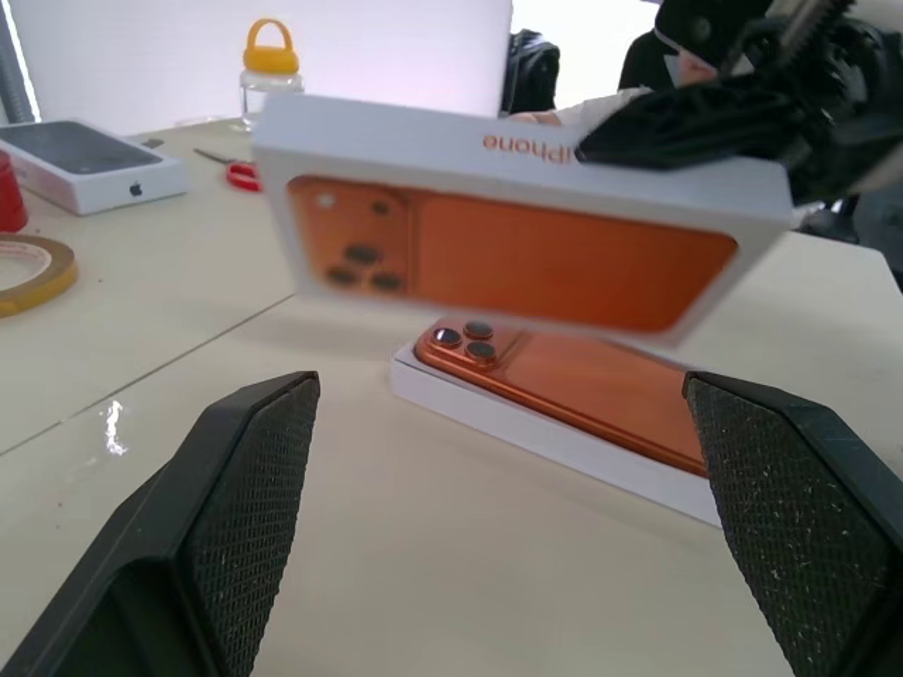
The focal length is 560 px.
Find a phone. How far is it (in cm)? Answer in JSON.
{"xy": [446, 250], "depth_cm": 20.5}
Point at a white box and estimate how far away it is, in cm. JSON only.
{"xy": [487, 205], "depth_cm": 18.2}
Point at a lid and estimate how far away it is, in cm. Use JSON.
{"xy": [271, 59], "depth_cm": 65.3}
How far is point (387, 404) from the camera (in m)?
0.278
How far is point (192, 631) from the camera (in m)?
0.060
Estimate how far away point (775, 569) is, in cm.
7.5
